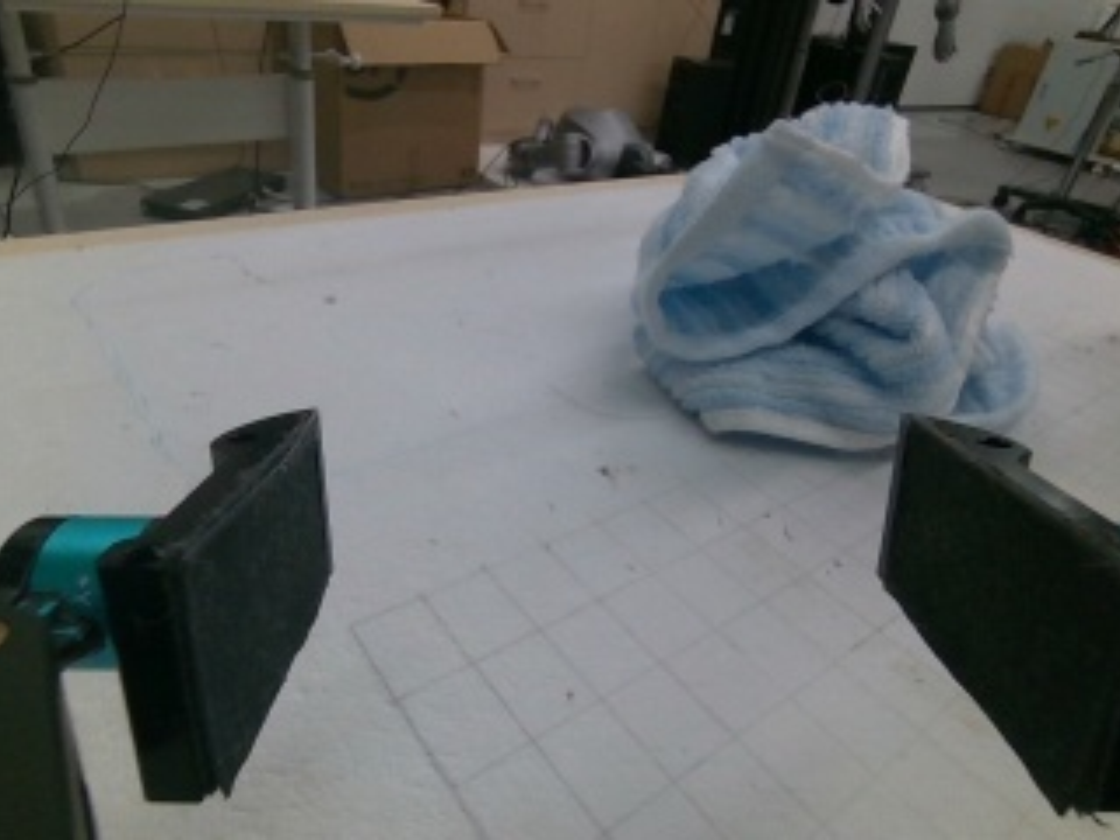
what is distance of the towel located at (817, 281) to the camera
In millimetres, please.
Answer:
Estimated at 260mm.
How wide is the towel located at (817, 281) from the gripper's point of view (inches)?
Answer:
It's about 5.2in across.
